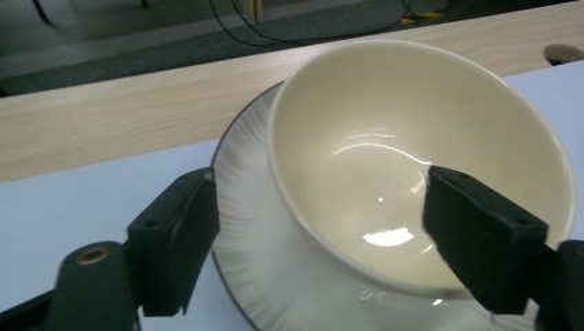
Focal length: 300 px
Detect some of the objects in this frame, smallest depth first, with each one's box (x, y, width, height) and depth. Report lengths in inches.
- white plate: [213, 87, 281, 244]; 6.0 in
- white paper sheet: [0, 61, 584, 270]; 6.8 in
- cream bowl: [267, 40, 309, 258]; 6.9 in
- black cable: [209, 0, 204, 47]; 49.6 in

